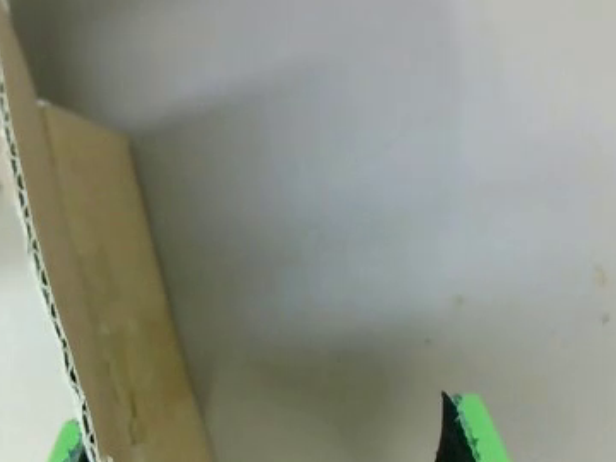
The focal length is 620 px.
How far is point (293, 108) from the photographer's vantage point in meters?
0.324

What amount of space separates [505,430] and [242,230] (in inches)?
6.94

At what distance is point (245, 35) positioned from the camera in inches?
12.88

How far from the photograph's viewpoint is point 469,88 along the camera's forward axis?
0.316 m

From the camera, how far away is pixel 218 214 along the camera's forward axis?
0.327 m

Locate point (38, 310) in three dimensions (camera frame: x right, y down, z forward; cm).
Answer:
(-15.2, 4.4, 32.9)

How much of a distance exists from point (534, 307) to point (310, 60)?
0.570 feet

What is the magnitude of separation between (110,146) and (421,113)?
159 millimetres

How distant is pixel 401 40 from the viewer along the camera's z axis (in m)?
0.320

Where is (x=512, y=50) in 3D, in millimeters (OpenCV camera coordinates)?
(110, -97, 314)

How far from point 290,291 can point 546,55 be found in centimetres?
18.8

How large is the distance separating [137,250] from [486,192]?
0.179 meters

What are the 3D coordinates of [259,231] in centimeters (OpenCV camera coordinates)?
(-2.5, 0.0, 32.4)

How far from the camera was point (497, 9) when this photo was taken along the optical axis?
1.035 feet

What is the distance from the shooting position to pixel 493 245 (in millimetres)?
313

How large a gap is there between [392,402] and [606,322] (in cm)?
12.4

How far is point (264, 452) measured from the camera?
32.2 cm

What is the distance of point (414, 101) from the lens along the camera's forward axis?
31.9 centimetres
